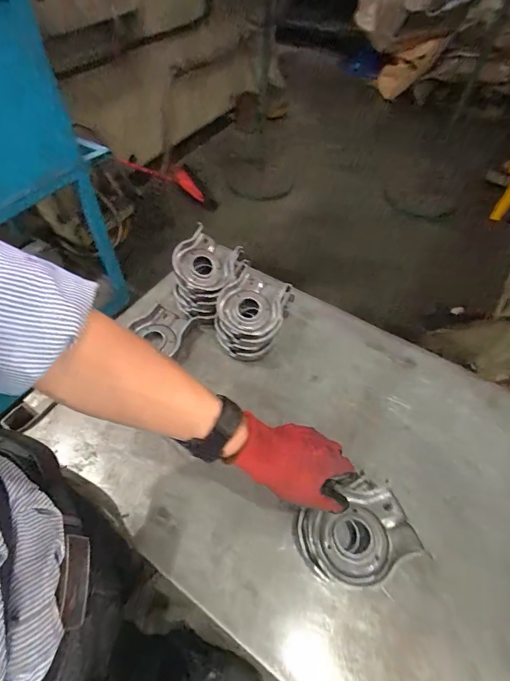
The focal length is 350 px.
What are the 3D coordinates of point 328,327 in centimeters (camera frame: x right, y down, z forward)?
(13.4, -2.5, 65.9)

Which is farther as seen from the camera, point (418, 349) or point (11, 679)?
point (418, 349)

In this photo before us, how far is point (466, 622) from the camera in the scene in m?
0.420

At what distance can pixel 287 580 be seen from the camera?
42.5 centimetres

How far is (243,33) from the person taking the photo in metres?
1.712

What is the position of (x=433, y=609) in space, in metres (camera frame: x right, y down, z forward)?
(0.206, 0.311, 0.424)

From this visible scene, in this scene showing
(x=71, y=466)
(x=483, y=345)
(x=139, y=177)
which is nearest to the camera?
(x=71, y=466)

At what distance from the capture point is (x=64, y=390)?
28.1 centimetres

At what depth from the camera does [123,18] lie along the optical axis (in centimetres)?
143.9

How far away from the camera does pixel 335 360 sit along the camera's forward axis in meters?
0.617

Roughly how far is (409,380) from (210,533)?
0.389 meters

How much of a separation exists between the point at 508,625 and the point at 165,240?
2.114 m

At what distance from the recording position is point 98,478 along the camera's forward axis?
1.584 ft

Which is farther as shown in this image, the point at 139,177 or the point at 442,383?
the point at 139,177

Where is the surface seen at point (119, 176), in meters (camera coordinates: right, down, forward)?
(-0.773, -0.932, 1.953)

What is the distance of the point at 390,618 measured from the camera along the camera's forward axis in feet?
1.363

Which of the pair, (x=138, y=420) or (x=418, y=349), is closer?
(x=138, y=420)

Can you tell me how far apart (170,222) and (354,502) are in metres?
1.943

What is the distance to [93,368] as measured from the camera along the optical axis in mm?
282

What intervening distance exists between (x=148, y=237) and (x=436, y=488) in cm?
203.1

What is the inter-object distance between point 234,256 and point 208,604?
0.524m

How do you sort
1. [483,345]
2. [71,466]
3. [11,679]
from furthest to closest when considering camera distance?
[483,345] > [71,466] > [11,679]

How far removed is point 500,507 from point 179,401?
1.497 feet
